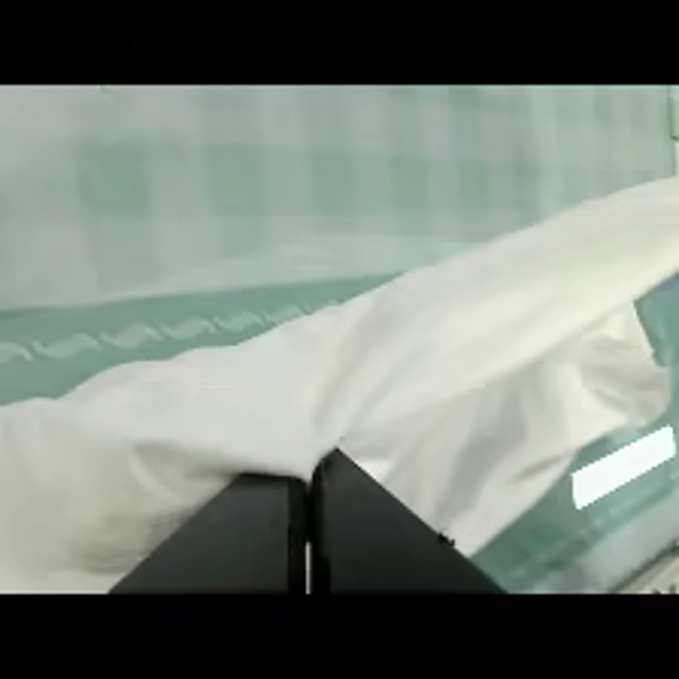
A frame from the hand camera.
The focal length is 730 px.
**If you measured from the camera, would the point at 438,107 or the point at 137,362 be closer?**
the point at 137,362

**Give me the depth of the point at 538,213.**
approximately 650mm

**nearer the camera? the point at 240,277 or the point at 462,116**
the point at 240,277

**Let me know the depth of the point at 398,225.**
approximately 522mm

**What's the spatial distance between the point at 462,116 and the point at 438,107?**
approximately 30mm

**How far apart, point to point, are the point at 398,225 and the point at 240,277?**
approximately 148mm

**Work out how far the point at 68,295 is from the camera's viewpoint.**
approximately 356mm

